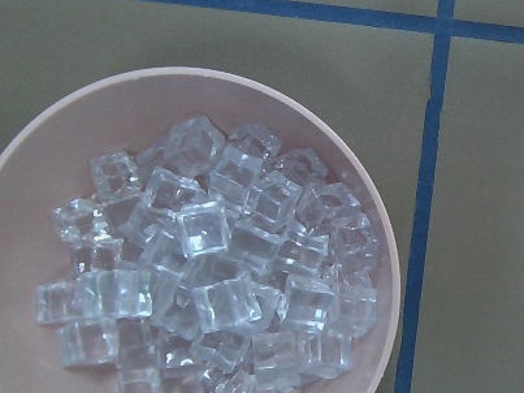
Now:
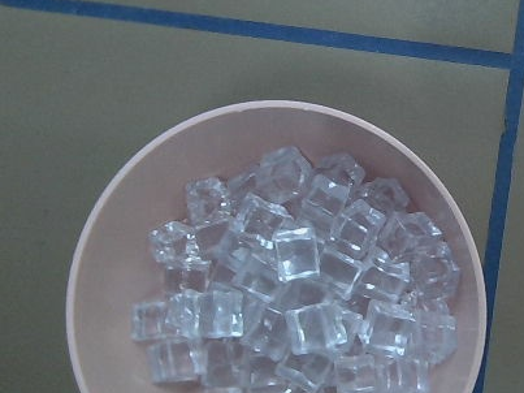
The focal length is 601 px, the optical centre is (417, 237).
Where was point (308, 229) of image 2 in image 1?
[217, 203]
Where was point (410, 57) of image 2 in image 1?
[330, 22]
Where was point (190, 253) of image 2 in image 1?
[99, 231]
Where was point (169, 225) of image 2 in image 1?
[75, 203]
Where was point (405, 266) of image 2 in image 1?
[325, 238]
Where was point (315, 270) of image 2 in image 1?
[222, 245]
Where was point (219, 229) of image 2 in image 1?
[128, 205]
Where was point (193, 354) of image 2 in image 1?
[106, 336]
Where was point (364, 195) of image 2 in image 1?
[279, 167]
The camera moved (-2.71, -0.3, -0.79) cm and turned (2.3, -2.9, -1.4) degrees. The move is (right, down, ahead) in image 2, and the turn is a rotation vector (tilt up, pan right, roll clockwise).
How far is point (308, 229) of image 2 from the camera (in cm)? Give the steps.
Match in image 1: (217, 203)
Lens distortion: small
Corrected for the turn = (217, 203) rotated by (-2.3, 2.9, 1.4) degrees = (251, 223)
Parallax in x = 251 - 308 = -57 px
Pixels from centre = 251 - 417 = -166 px
Depth = (focal length · move right - pixels from centre · move ahead) / parallax = (601 · (-2.71) - (-166) · (-0.79)) / (-57) = (-1628.71 - 131.14) / (-57) = -1759.85 / (-57) = 30.9 cm
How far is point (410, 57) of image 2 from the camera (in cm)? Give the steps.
Match in image 1: (330, 22)
Lens distortion: small
Corrected for the turn = (330, 22) rotated by (-2.3, 2.9, 1.4) degrees = (367, 48)
Parallax in x = 367 - 410 = -43 px
Pixels from centre = 367 - 417 = -50 px
Depth = (focal length · move right - pixels from centre · move ahead) / parallax = (601 · (-2.71) - (-50) · (-0.79)) / (-43) = (-1628.71 - 39.5) / (-43) = -1668.21 / (-43) = 38.8 cm
